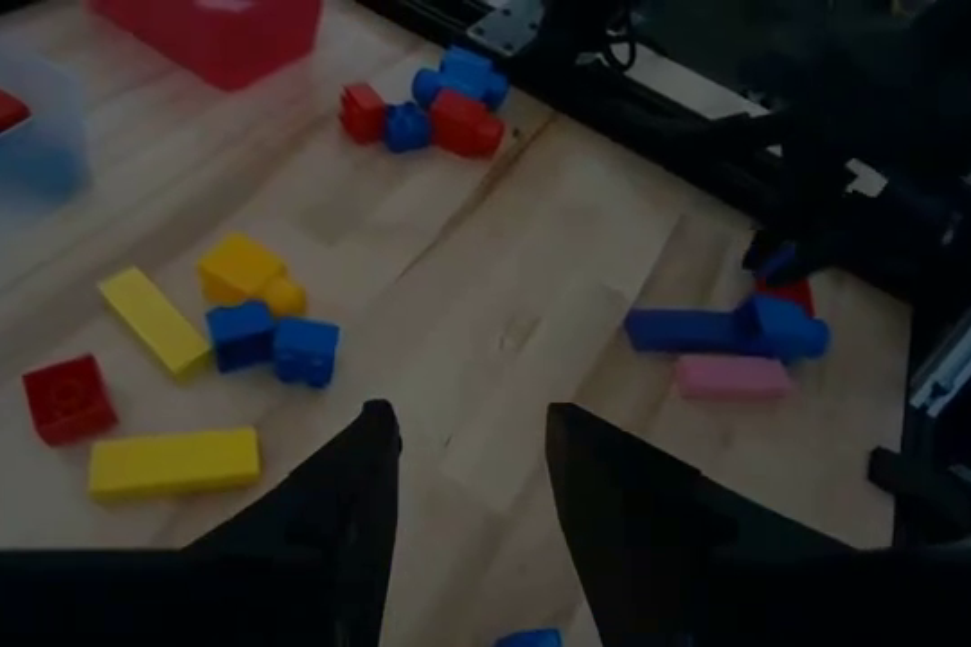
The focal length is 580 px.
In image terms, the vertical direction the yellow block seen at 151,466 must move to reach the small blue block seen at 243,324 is up.
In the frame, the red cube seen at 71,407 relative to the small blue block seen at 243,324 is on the left.
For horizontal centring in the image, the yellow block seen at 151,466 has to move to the right.
